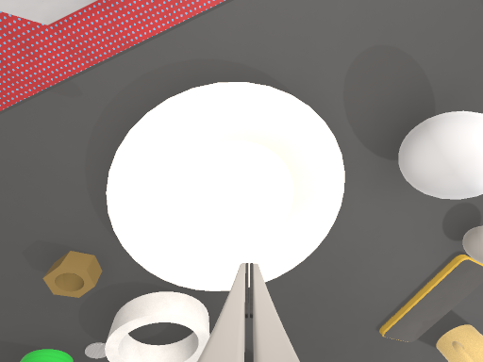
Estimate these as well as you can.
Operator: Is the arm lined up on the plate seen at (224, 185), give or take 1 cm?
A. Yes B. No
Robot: B.
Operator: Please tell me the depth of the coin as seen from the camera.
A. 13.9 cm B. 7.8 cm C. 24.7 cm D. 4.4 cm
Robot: C.
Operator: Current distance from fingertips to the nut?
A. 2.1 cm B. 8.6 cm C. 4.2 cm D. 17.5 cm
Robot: D.
